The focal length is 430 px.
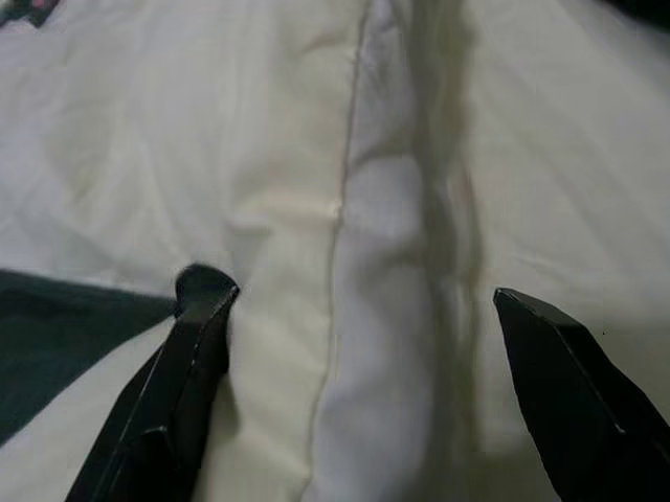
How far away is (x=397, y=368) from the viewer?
0.080 metres

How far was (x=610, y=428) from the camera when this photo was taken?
69 millimetres

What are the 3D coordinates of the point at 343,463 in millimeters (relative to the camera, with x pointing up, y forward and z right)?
(-38, 72, 1)

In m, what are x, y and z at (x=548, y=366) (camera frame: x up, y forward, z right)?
(-0.026, 0.087, 0.044)

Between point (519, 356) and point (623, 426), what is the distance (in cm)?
2.9

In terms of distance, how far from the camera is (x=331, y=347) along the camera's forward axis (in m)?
0.081

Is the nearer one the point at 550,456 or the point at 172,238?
the point at 550,456

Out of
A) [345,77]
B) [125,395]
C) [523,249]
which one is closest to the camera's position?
[125,395]

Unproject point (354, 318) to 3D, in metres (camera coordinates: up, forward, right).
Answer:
(-0.015, 0.082, 0.004)

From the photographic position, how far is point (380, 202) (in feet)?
0.311

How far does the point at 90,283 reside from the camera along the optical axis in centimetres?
15.2

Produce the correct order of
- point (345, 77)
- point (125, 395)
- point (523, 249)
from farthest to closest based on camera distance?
point (523, 249) → point (345, 77) → point (125, 395)

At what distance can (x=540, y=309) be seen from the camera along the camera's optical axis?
91 millimetres

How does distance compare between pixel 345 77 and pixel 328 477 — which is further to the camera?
pixel 345 77

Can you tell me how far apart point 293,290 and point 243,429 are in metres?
0.028

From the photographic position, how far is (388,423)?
7.6 centimetres

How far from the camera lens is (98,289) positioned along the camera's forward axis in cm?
13.0

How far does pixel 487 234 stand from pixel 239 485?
0.122 metres

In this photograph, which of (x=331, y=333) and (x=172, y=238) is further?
(x=172, y=238)

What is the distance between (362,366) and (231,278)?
0.116ft

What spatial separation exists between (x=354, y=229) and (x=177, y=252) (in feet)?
0.218

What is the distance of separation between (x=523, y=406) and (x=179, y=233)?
102 millimetres

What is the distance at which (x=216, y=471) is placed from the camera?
0.075 m
